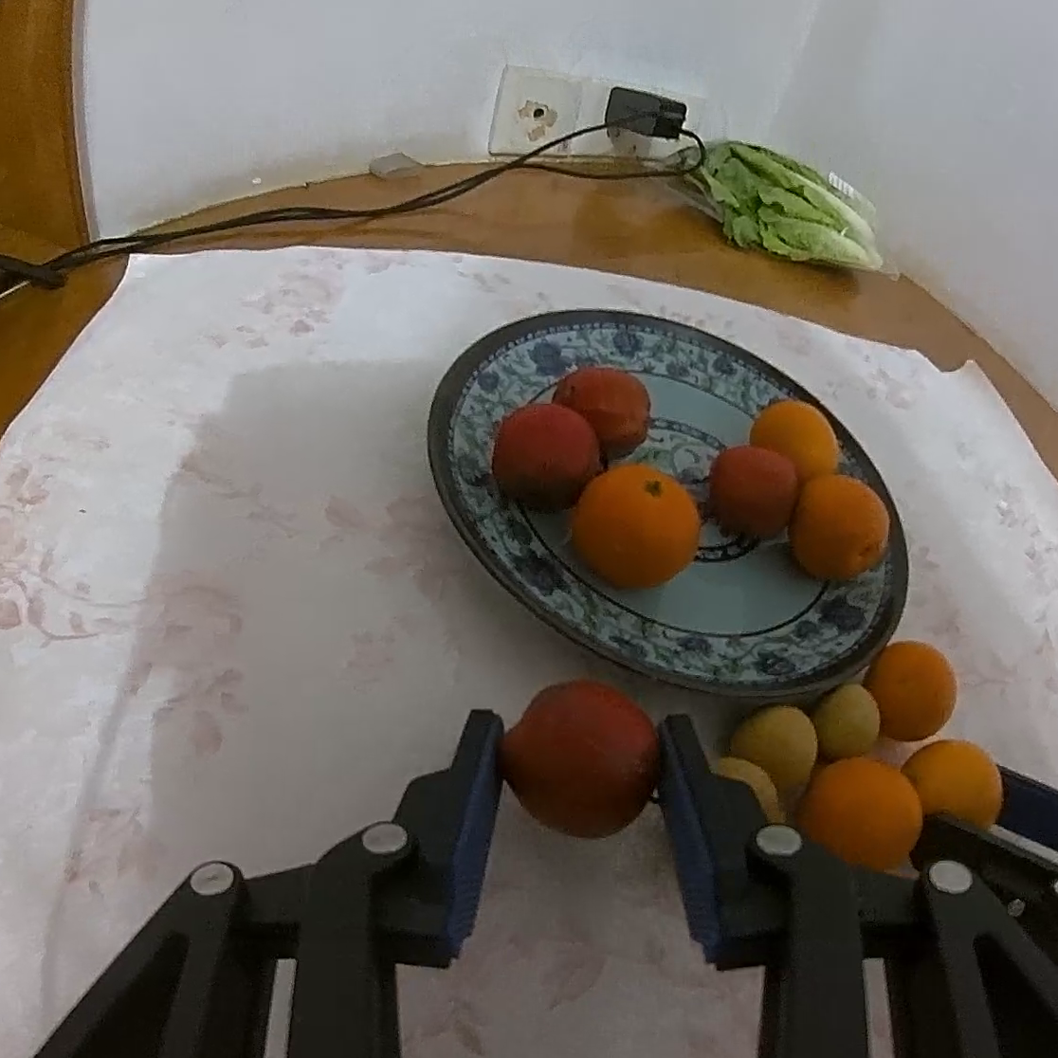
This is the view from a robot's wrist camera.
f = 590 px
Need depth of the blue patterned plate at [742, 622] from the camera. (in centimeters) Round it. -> 17 centimeters
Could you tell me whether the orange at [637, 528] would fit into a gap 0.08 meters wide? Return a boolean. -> True
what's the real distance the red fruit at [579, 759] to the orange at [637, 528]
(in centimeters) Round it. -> 7 centimeters
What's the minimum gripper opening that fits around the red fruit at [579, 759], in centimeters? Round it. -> 3 centimeters
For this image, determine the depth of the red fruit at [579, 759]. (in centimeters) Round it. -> 10 centimeters
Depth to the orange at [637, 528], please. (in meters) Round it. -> 0.15 meters
